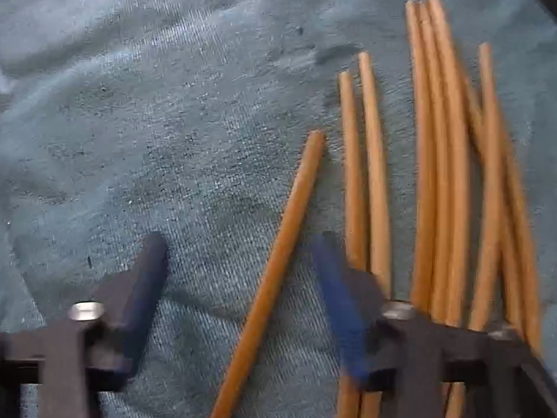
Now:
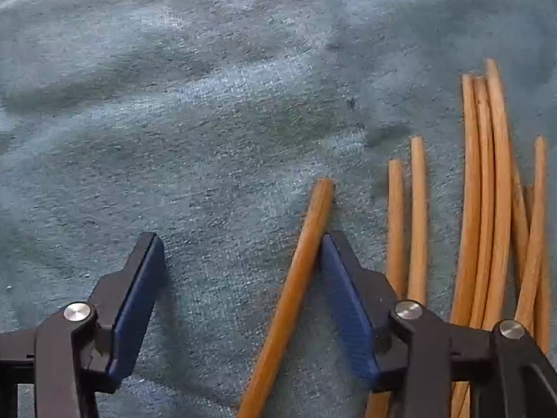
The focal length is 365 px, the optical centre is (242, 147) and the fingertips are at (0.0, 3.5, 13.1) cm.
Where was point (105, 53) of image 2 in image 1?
[90, 18]
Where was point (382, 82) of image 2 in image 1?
[329, 13]
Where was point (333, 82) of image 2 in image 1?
[284, 17]
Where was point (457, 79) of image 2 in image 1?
[402, 6]
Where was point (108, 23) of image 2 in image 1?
out of view
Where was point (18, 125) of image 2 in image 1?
[17, 86]
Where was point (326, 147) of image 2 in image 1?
[281, 67]
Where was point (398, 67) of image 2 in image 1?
[345, 0]
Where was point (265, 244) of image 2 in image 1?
[230, 152]
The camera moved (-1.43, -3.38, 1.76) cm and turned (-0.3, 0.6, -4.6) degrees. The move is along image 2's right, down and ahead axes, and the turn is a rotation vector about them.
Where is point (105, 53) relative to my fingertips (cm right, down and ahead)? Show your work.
In image 1: (90, 18)
Lens distortion: too large to triangulate
Estimated depth ≈ 16.1 cm
Right of the camera ≈ -6.6 cm
Down from the camera ≈ -4.5 cm
Offset = (right, down, depth) - fingertips = (-6.6, -4.5, 16.1) - (0.0, 3.5, 13.1) = (-6.6, -8.0, 3.0) cm
Is that point where the fingertips would close? no
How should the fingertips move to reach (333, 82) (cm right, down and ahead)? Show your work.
In image 1: (284, 17)
Lens distortion: too large to triangulate
Estimated depth ≈ 14.6 cm
Right of the camera = (x - centre x) · depth / focal length = (333 - 242) · 14.6 / 365 = 3.6 cm
Down from the camera = (y - centre y) · depth / focal length = (82 - 147) · 14.6 / 365 = -2.6 cm
Offset = (right, down, depth) - fingertips = (3.6, -2.6, 14.6) - (0.0, 3.5, 13.1) = (3.6, -6.1, 1.5) cm
Is that point where the fingertips would close? no
